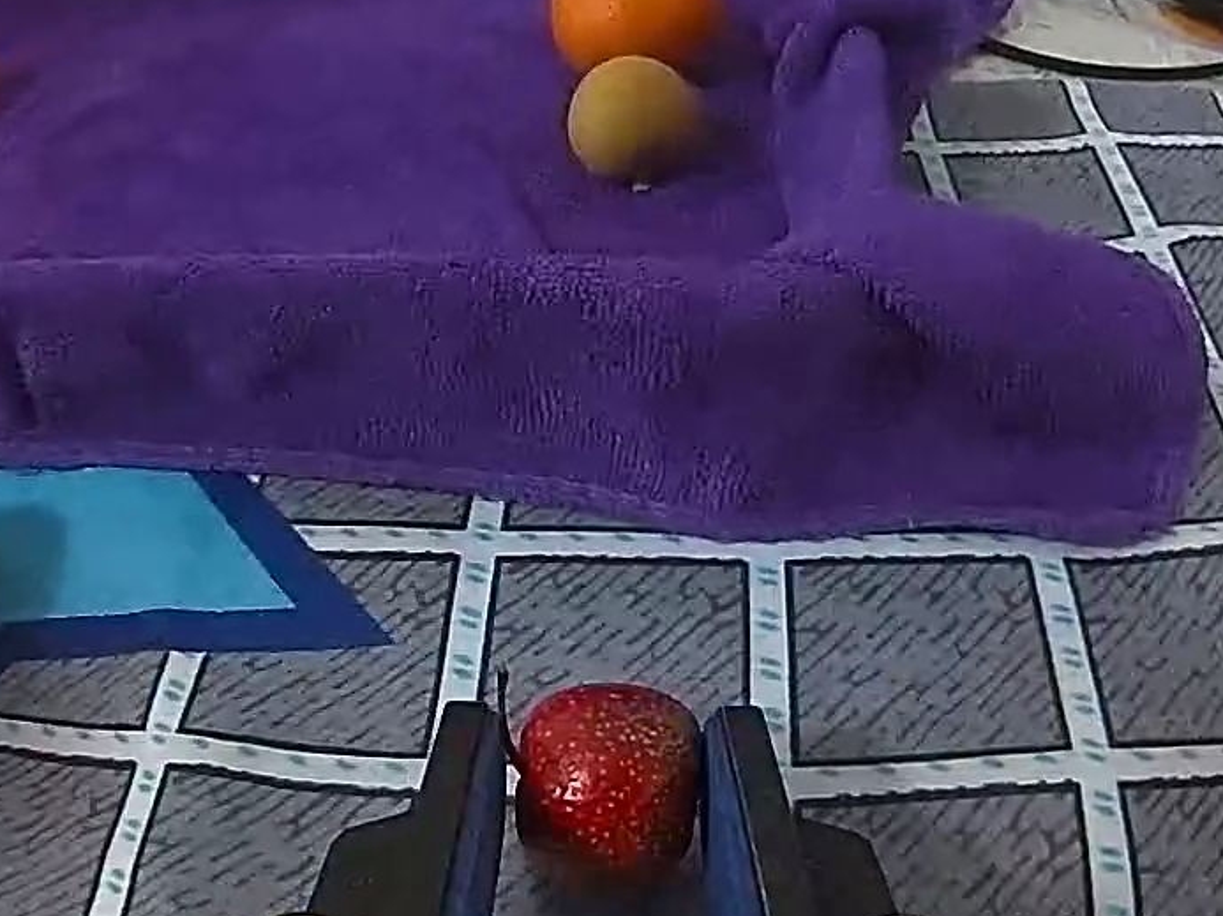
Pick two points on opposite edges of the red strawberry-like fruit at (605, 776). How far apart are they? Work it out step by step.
Physical size ≈ 2.3 cm
Endpoints: (605, 683), (605, 885)
Size in the image = 885 − 683 = 202 px
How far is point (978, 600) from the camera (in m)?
0.15
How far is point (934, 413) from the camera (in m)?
0.15
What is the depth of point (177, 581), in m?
0.16
